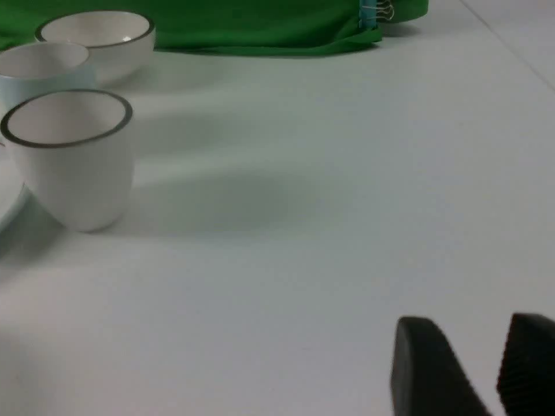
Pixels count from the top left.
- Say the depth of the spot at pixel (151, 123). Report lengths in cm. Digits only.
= 48.3
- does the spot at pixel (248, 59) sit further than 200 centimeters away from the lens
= Nope.
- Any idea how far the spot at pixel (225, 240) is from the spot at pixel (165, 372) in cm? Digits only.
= 10.8
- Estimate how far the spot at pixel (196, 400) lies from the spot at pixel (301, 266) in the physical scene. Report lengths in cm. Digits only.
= 11.0
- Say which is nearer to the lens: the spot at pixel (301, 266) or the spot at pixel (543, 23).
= spot at pixel (301, 266)
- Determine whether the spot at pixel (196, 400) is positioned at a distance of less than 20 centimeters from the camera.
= Nope.
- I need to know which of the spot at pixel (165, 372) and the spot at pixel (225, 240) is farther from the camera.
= spot at pixel (225, 240)
